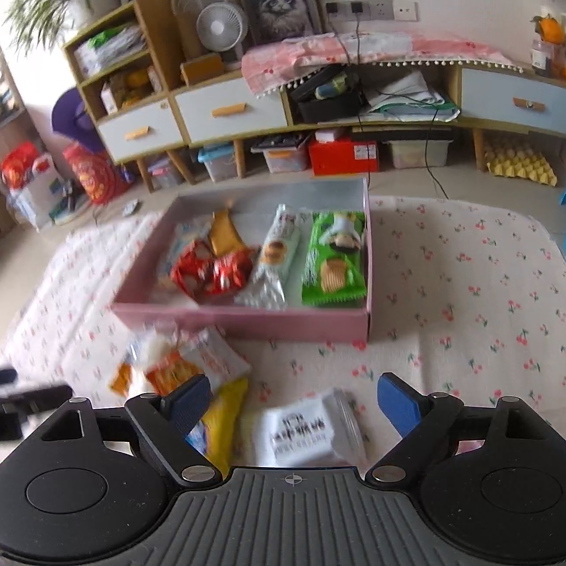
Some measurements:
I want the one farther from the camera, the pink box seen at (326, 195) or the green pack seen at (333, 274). The pink box sits farther back.
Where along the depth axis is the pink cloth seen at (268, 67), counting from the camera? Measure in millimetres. Estimated at 791 millimetres.
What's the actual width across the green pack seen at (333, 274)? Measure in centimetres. I'd say 4.9 centimetres.
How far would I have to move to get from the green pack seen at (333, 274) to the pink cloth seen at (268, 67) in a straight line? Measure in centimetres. roughly 85.6 centimetres
